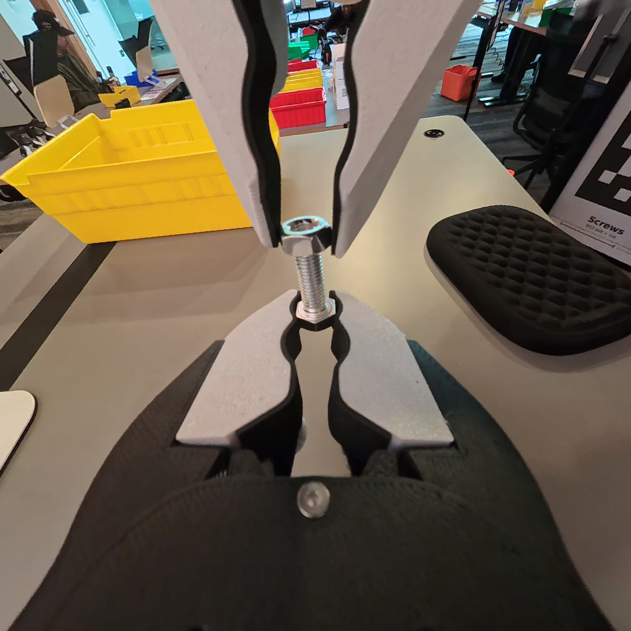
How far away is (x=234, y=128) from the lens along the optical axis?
67mm

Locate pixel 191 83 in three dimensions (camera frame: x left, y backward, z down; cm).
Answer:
(3.1, -6.5, -5.7)

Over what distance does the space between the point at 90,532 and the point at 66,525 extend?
0.213 metres

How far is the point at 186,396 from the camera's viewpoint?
0.073m

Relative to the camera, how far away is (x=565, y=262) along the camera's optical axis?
24.5cm

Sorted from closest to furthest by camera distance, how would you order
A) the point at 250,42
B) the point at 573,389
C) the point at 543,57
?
the point at 250,42, the point at 573,389, the point at 543,57

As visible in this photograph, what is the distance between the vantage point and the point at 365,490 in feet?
0.164

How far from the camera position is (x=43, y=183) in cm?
29.9

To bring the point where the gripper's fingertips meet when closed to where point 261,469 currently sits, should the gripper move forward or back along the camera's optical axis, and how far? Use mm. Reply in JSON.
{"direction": "back", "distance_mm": 86}

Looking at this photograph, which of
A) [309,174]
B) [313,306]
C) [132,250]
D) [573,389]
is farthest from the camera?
[309,174]

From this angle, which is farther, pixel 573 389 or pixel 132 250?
pixel 132 250

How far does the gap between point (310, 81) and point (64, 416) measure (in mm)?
2254

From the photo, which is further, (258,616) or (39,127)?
(39,127)

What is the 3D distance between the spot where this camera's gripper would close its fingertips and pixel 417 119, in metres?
0.090

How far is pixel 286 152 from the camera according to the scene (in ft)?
1.652

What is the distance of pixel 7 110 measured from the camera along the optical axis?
450.4 cm

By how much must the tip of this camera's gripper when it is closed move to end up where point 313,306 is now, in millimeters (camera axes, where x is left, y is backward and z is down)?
(1, 37, 7)

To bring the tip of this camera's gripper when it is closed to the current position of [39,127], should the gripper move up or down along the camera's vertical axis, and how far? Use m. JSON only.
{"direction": "up", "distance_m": 1.379}

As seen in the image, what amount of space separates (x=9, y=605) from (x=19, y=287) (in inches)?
13.68

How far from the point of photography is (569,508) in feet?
0.519

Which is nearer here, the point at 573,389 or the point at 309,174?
the point at 573,389

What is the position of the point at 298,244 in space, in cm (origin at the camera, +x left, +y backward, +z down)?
(0.5, -8.5, -2.3)

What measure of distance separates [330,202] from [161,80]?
3.932 m

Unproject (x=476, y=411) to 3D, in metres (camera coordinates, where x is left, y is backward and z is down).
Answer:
(-0.042, -0.069, 0.025)

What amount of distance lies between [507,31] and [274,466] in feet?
23.191

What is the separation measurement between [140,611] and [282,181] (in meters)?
0.480

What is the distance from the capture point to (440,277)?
27.7cm
